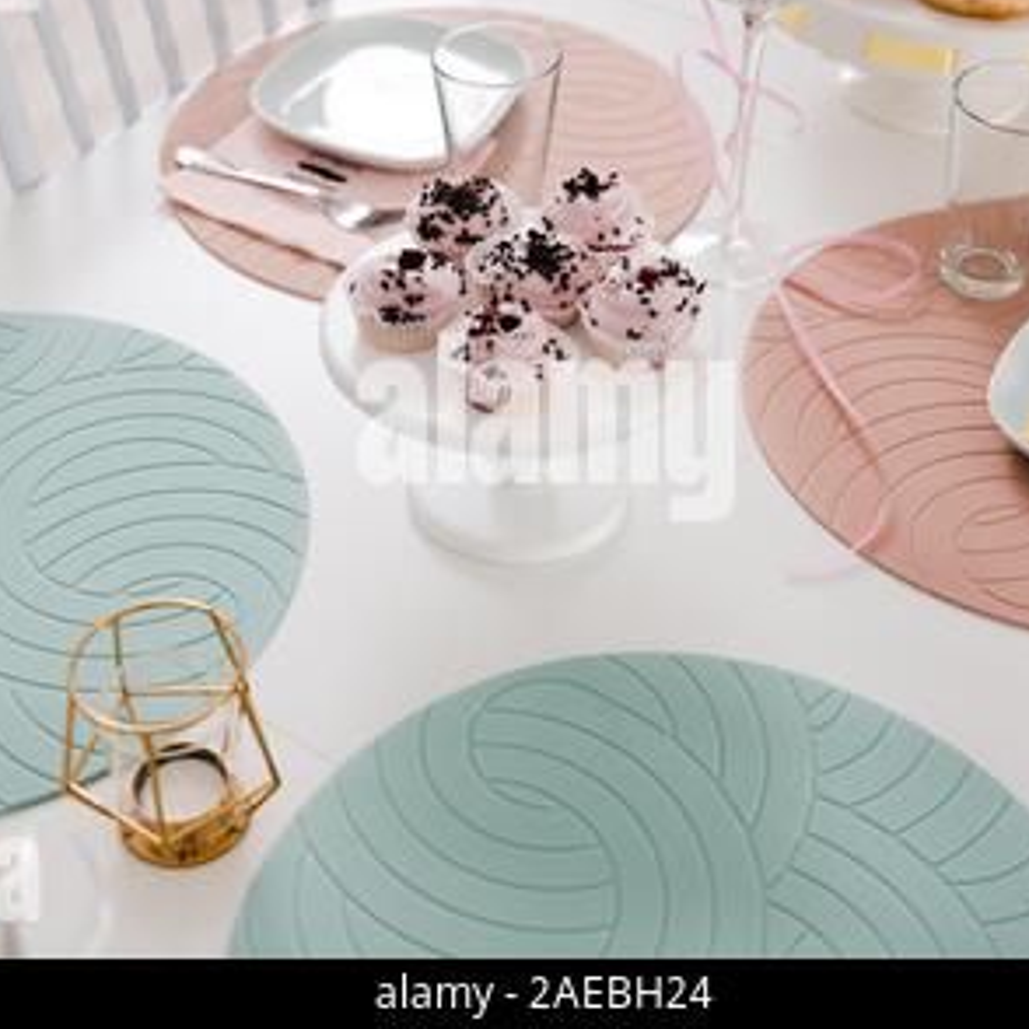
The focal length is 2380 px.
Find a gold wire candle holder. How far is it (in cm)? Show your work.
Location: (166, 729)
Opposite edges: (138, 603), (197, 862)
Apparent span = √((197 - 138)² + (862 - 603)²) = 266 px
True span ≈ 12.2 cm
Depth = focal length · true span / apparent span = 2380 · 12.2 / 266 = 109.2 cm
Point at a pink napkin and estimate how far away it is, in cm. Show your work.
Location: (285, 208)
Opposite edges: (162, 183), (477, 166)
Apparent span = √((477 - 162)² + (183 - 166)²) = 315 px
True span ≈ 18.3 cm
Depth = focal length · true span / apparent span = 2380 · 18.3 / 315 = 138.3 cm
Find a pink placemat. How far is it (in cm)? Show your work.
Location: (589, 131)
Opposite edges: (162, 166), (701, 117)
Apparent span = √((701 - 162)² + (166 - 117)²) = 541 px
True span ≈ 33.2 cm
Depth = focal length · true span / apparent span = 2380 · 33.2 / 541 = 146.1 cm
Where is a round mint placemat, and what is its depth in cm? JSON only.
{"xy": [659, 831], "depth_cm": 107.2}
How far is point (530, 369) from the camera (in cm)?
110.4
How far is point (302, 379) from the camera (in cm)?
129.1
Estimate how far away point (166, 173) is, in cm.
141.3
